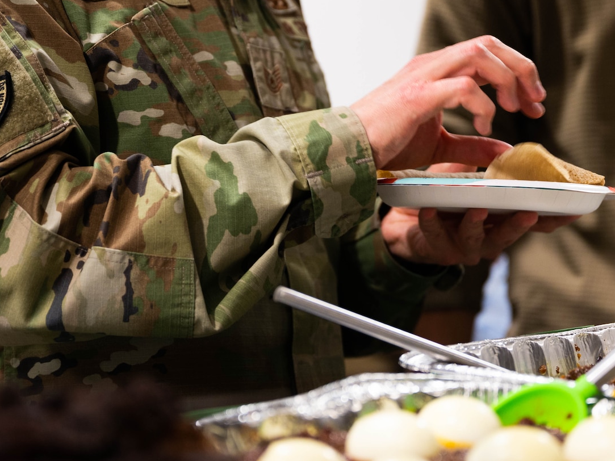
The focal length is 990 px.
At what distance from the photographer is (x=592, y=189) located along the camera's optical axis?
3.42 feet

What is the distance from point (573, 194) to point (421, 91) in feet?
0.71

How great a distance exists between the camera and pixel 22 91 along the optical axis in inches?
41.4

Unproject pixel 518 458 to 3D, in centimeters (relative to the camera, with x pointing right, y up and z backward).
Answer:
(13, -14, -60)

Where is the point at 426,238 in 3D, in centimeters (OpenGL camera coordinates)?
(17, -1, -138)

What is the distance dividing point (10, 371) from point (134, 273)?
0.24m

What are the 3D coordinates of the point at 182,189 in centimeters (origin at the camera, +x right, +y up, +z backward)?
(-13, 4, -104)

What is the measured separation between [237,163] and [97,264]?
0.58 ft

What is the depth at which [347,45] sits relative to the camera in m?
3.79

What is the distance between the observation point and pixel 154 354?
1208 mm

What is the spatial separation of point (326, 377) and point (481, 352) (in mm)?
388

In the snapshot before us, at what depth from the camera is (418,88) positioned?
1138mm

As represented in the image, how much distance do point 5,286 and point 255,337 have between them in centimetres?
35

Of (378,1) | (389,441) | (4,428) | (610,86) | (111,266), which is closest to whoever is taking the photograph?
(4,428)

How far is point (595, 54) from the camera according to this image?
71.1 inches

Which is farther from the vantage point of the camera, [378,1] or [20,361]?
[378,1]

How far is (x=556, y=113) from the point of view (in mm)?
1874

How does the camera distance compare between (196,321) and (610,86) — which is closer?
(196,321)

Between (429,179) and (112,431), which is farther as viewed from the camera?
(429,179)

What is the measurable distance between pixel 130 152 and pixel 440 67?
1.24ft

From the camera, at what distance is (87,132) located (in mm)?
1165

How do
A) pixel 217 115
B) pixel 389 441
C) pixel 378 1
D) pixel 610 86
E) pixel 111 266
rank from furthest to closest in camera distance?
pixel 378 1 → pixel 610 86 → pixel 217 115 → pixel 111 266 → pixel 389 441

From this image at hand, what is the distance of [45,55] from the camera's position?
107 centimetres
